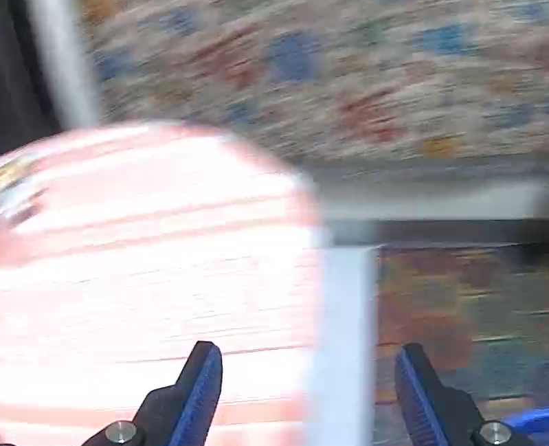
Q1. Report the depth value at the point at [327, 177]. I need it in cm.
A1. 83.4 cm

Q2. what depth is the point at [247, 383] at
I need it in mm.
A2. 210 mm

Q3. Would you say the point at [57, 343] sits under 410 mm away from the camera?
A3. Yes

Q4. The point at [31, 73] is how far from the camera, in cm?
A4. 72.6 cm

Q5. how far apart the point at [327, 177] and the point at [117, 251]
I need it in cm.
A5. 57.4 cm

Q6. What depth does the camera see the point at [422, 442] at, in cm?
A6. 7.9 cm

